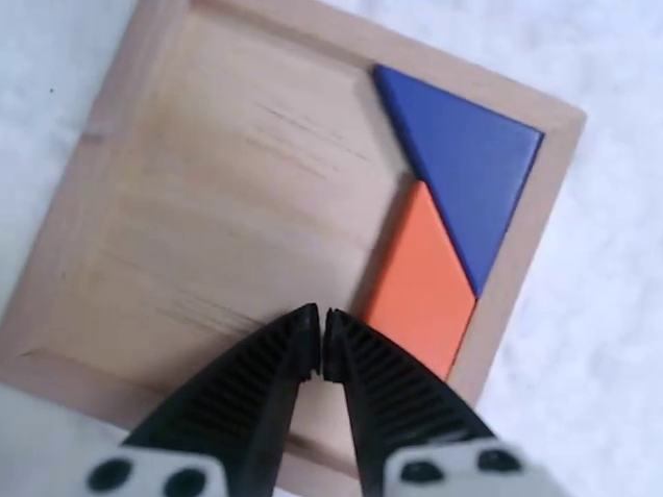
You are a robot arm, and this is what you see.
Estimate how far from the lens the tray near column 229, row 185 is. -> Roughly 12.5cm.
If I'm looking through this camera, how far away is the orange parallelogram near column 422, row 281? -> Roughly 12.1cm.
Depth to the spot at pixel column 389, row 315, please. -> Roughly 12.2cm.
